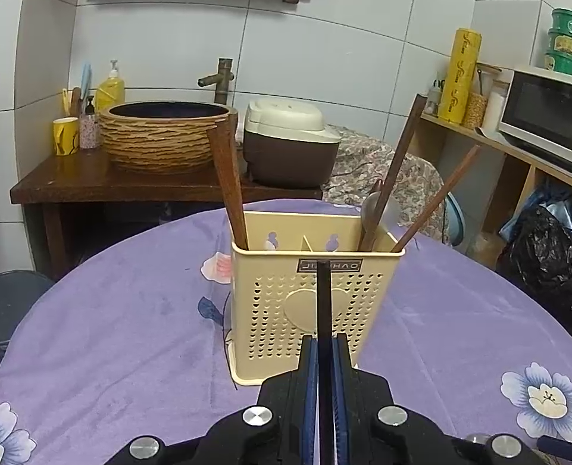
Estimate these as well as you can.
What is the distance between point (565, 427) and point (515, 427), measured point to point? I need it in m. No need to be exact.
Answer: Around 0.08 m.
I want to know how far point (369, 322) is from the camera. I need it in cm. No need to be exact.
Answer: Maybe 33 cm.
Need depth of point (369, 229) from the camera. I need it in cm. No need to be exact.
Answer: It's 33 cm away.
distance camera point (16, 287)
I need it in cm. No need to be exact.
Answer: About 77 cm from the camera.
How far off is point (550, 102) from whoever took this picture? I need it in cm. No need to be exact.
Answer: It's roughly 80 cm from the lens.
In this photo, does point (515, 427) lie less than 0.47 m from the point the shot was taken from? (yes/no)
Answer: yes
